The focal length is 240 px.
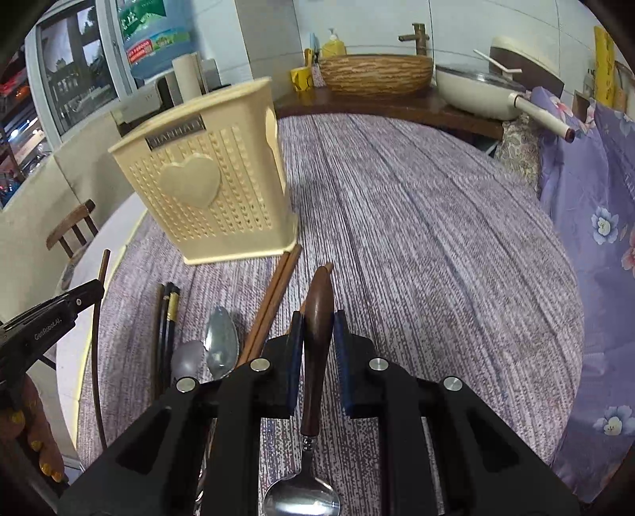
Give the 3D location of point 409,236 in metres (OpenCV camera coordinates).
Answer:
(0.090, -0.019, 0.229)

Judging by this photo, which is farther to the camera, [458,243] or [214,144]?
[458,243]

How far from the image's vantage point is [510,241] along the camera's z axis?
204 millimetres

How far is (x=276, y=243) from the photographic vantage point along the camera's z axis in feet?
0.75

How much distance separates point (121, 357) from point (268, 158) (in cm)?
24.2

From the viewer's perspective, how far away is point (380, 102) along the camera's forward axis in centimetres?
57.6

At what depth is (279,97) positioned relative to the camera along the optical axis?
0.81m

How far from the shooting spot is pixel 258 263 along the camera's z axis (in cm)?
23.3

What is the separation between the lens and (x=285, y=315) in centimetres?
19.2

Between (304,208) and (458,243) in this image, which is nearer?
(458,243)

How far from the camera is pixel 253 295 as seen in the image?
0.21 m

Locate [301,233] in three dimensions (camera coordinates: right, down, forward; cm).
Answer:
(-1.7, -2.3, 25.3)

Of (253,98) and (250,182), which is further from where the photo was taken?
(250,182)

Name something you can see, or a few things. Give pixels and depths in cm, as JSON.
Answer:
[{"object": "woven basket", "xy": [374, 73], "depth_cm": 51.3}, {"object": "white pan", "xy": [476, 91], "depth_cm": 39.9}, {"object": "spoon", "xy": [316, 317], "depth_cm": 11.6}]

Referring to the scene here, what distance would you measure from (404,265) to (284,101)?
0.80 metres

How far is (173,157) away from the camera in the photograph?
0.15 metres

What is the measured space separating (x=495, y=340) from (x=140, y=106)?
103.5 cm

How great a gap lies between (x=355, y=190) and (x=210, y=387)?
0.881ft
